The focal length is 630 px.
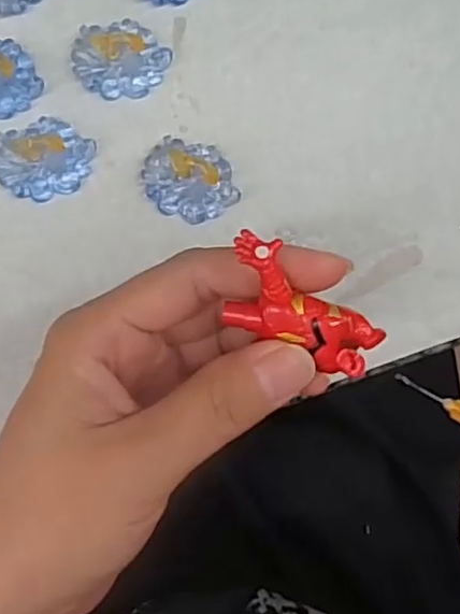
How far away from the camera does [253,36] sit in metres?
0.249

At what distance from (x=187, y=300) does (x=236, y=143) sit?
10.3 centimetres

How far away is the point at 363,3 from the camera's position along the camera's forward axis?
0.841ft

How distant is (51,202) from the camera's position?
23.7 cm

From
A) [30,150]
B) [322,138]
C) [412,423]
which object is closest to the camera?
[30,150]

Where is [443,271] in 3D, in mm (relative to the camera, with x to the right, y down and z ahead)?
(86, -15, 265)

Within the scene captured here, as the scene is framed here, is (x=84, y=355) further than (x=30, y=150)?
No

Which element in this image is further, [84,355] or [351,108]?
[351,108]

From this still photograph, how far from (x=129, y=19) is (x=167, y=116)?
42 mm

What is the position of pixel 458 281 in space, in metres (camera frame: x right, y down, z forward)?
(0.092, -0.012, 0.267)

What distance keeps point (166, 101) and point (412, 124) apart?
0.103 m

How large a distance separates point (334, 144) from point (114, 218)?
0.095m

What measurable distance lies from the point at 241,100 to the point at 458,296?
0.390 feet

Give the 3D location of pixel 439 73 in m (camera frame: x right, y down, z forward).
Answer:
(0.088, -0.098, 0.264)

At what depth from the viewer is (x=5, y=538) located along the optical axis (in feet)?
0.535

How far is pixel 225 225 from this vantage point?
0.250m

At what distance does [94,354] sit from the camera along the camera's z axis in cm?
16.6

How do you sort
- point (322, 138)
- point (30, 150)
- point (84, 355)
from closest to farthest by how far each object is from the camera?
point (84, 355) → point (30, 150) → point (322, 138)

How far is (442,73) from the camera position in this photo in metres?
0.264

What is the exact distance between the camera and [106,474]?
16.0cm

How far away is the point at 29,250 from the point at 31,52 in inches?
3.09

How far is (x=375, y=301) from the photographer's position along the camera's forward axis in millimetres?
260
